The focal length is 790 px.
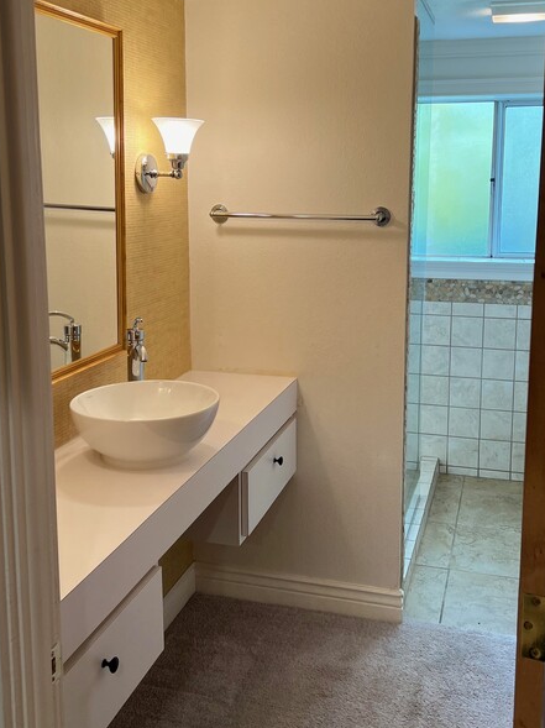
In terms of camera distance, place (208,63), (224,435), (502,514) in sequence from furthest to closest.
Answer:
(502,514) > (208,63) > (224,435)

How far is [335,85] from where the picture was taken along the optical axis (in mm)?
2649

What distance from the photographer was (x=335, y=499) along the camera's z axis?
3.00 meters

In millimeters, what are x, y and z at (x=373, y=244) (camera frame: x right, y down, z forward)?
(354, -419, 2731)

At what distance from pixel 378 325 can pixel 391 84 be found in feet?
2.72

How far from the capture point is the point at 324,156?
2.71 meters

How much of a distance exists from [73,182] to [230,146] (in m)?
0.83

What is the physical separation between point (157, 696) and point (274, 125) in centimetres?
192

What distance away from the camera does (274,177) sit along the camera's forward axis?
279 centimetres

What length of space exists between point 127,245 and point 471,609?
1.91 meters

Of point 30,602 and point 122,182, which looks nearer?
point 30,602

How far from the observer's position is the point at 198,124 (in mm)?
2461

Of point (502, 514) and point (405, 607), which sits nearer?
point (405, 607)

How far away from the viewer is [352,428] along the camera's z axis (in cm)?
292

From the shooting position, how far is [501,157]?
13.7ft

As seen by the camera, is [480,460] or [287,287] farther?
[480,460]

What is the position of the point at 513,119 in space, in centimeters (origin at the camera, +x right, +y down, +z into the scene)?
(129, -131, 411)

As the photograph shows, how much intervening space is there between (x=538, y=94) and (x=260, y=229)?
193cm

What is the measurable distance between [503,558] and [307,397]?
1308 millimetres

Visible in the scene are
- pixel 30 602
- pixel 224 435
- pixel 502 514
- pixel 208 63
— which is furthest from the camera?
pixel 502 514

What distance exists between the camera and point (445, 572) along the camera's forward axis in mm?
3426

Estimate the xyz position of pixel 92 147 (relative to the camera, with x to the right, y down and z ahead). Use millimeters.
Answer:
(-511, -613, 2203)

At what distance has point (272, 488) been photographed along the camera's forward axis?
8.93 ft
